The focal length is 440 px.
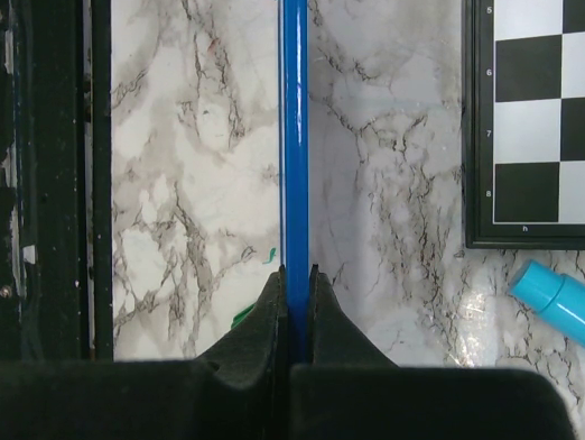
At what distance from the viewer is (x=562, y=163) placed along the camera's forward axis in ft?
0.792

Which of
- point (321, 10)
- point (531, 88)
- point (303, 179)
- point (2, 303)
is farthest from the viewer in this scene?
point (2, 303)

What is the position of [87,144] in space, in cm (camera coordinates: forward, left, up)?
(38.1, 17.2, 6.4)

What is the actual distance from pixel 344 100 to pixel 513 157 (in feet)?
0.382

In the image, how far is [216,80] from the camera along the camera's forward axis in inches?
13.08

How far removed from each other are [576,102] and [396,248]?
138mm

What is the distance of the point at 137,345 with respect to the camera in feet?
1.228

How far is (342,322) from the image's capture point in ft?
0.327

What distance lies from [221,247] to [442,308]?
16.8cm

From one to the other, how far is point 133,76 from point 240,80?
9.3cm

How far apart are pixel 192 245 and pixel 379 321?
155 mm

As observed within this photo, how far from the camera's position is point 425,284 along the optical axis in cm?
29.2

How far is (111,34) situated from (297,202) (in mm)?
325

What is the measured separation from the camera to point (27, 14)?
15.07 inches

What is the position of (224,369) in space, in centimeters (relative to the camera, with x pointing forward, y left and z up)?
(7.4, 1.1, -2.5)

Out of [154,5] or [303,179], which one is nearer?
[303,179]

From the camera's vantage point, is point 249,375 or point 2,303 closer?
point 249,375

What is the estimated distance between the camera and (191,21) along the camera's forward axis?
1.102 feet

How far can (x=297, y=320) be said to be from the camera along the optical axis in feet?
0.335

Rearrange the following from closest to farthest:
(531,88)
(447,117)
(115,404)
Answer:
(115,404)
(531,88)
(447,117)

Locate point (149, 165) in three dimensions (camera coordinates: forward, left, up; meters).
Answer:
(0.357, 0.113, 0.043)

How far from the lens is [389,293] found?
0.301 metres

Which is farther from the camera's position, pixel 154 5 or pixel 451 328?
pixel 154 5
